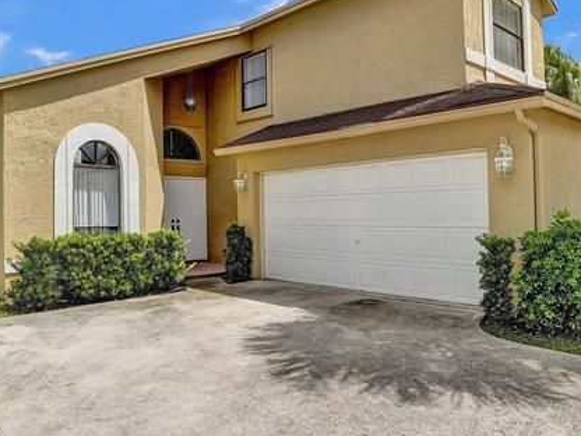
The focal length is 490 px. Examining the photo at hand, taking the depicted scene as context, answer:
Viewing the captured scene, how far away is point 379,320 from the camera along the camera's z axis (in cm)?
735

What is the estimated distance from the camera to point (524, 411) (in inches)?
158

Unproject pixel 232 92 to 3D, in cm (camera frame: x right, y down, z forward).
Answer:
(-161, -354, 1375)

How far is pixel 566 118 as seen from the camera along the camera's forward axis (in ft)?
27.2

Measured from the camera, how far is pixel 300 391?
458 centimetres

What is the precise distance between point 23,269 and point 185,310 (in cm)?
310

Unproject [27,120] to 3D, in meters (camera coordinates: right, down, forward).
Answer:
(-5.15, -1.92, 9.71)

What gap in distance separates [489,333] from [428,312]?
1.39m

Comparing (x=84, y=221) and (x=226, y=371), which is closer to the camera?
(x=226, y=371)

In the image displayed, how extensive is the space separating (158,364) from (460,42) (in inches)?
305

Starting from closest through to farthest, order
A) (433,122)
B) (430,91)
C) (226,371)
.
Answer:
(226,371) → (433,122) → (430,91)

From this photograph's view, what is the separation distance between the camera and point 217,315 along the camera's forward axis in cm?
798

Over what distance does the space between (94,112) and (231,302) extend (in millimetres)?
5196

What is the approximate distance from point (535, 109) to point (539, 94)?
2.19ft

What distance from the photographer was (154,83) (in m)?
11.7

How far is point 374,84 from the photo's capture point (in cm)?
1054

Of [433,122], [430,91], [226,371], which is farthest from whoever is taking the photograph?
[430,91]

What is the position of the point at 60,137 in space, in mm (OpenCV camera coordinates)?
(-4705, -1667, 10160)

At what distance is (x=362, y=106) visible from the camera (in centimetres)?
1075

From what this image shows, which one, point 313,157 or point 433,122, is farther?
point 313,157

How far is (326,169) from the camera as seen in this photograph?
10.4 metres

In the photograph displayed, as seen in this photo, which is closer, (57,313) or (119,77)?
(57,313)

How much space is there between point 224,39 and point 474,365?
10.4m
